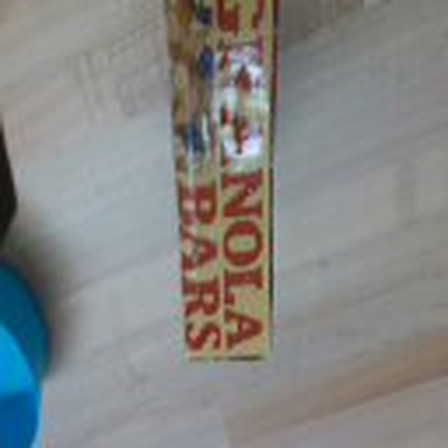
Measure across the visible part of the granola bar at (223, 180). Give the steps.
Real span ≈ 3.0 cm
Edge pixels: (176, 180), (271, 180)
Apparent span = 271 - 176 = 95 px
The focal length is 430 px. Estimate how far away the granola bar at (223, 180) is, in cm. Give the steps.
Depth = focal length * real span / apparent span = 430 * 3.0 / 95 = 13.6 cm
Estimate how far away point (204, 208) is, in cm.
14.0
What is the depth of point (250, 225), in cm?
14.2
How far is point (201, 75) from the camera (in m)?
0.13
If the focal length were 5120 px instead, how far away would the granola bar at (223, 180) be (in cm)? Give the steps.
Depth = focal length * real span / apparent span = 5120 * 3.0 / 95 = 161.7 cm
